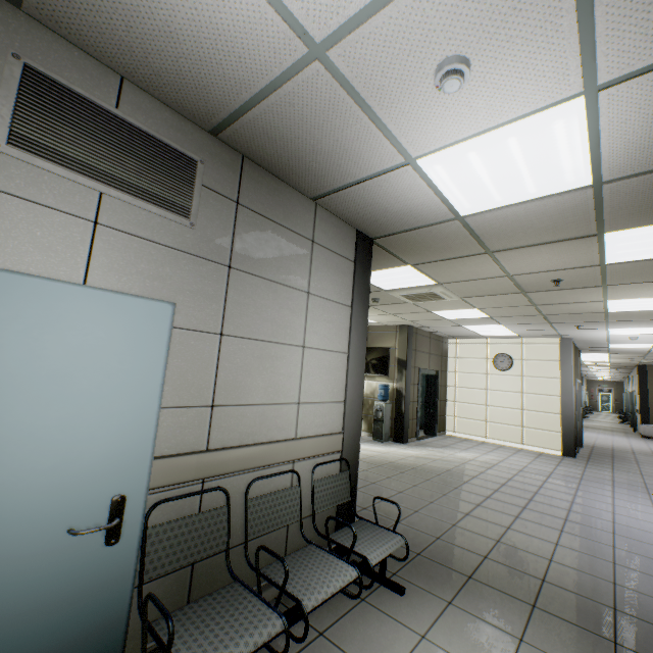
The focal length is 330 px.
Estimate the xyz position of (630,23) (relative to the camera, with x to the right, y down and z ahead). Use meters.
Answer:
(1.27, -1.27, 1.37)

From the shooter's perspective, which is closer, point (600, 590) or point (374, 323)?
point (600, 590)

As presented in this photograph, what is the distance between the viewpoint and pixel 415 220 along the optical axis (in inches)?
126

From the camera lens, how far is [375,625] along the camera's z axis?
232 centimetres

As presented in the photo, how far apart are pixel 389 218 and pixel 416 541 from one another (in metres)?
3.46

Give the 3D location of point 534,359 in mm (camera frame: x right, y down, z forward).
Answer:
(6265, 1001, 9852)

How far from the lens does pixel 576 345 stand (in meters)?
10.7

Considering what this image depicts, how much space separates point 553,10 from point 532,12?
81 millimetres

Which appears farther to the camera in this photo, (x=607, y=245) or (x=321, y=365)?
(x=607, y=245)

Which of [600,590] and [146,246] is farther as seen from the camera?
[600,590]

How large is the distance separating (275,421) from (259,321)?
2.66ft

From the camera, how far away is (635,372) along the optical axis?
55.6ft

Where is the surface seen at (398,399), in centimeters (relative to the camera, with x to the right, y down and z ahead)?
(201, 204, 912)

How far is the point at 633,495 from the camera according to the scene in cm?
592

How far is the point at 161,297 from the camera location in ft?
6.47

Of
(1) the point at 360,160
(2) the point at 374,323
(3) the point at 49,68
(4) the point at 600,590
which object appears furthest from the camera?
(2) the point at 374,323

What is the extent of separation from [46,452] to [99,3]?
1.99 m

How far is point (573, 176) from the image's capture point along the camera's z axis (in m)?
2.35

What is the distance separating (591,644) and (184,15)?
4519mm

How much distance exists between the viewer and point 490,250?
148 inches

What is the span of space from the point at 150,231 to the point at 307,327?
143 centimetres

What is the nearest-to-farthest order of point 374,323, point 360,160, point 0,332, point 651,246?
point 0,332
point 360,160
point 651,246
point 374,323

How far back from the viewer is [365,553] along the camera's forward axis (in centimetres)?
238
